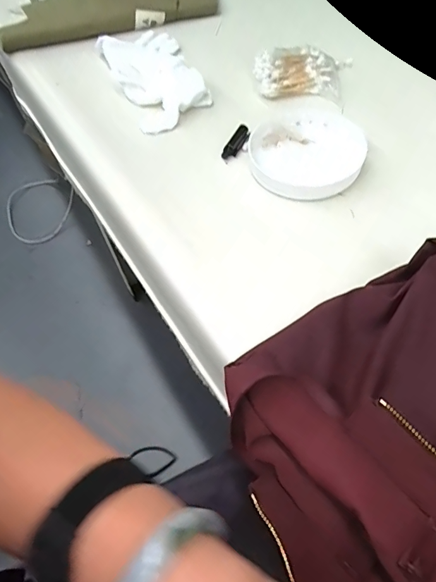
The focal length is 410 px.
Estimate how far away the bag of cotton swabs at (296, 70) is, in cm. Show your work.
Edge pixels: (253, 64), (351, 66)
Real size ≈ 11.6 cm
Apparent size = √((351 - 253)² + (66 - 64)²) = 98 px
Depth = focal length × real size / apparent size = 410 × 11.6 / 98 = 48.5 cm
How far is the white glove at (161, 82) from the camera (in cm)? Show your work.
Edge pixels: (107, 36), (161, 133)
Real size ≈ 13.6 cm
Apparent size = √((161 - 107)² + (133 - 36)²) = 111 px
Depth = focal length × real size / apparent size = 410 × 13.6 / 111 = 50.2 cm
